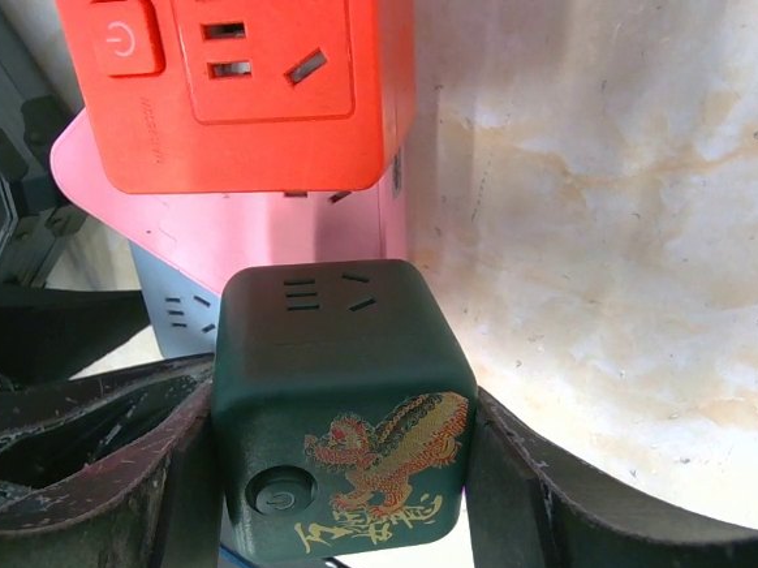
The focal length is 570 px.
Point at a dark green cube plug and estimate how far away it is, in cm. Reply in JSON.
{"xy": [341, 403], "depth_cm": 11.1}
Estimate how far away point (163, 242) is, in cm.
19.0
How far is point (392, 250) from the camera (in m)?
0.178
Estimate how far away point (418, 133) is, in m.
0.184
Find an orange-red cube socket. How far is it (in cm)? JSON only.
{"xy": [250, 97], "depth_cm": 11.2}
